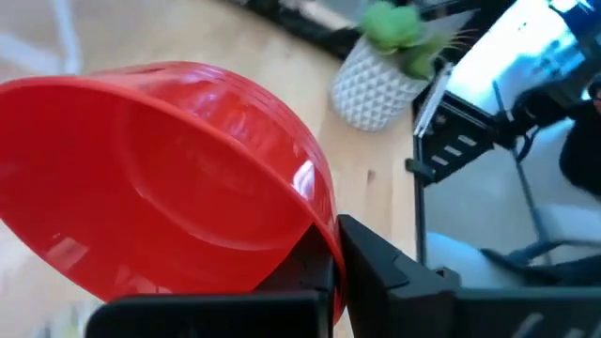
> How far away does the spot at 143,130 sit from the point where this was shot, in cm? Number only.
13
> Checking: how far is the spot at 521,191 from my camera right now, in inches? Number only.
85
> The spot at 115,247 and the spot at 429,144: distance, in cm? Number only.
73
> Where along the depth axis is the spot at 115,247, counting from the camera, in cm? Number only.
13
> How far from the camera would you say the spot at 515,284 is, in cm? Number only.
66
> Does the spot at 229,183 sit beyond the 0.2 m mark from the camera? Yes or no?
no
